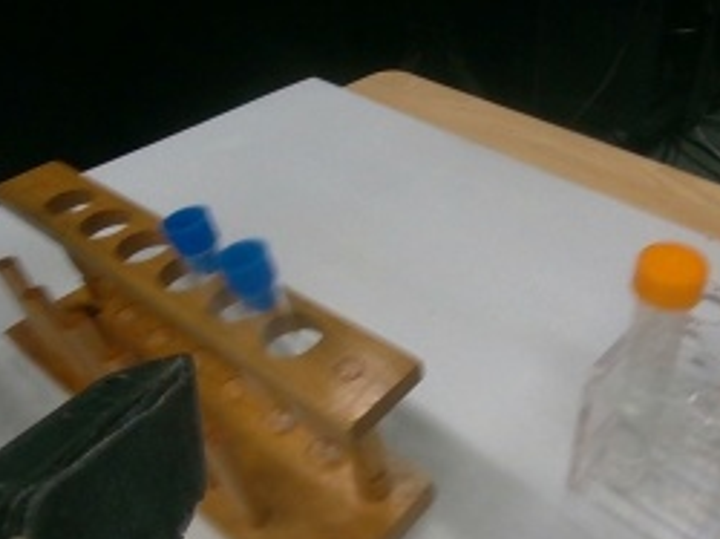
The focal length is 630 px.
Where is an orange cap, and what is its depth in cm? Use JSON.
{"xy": [669, 269], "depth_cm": 18.2}
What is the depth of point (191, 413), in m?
0.084
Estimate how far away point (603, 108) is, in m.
1.529
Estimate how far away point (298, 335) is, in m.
0.234
